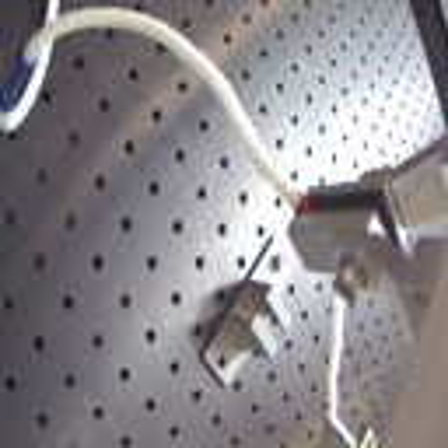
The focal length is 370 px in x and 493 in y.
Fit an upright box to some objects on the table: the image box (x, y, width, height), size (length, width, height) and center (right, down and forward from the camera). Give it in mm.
- gray metal bracket: [203, 234, 91, 151], [99, 43, 29], [32, 49, 262] mm

